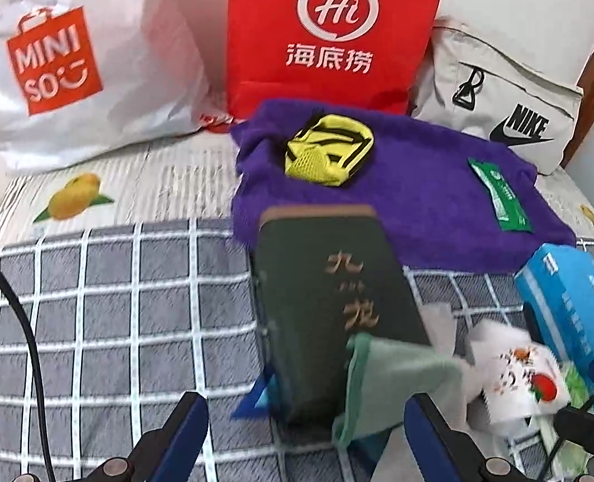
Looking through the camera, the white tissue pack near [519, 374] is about 6.8in away.
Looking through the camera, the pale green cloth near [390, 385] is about 5.1in away.
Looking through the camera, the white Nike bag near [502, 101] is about 15.2in away.
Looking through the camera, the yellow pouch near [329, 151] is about 13.0in away.
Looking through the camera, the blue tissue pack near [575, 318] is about 8.1in away.
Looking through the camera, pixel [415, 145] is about 16.1in away.
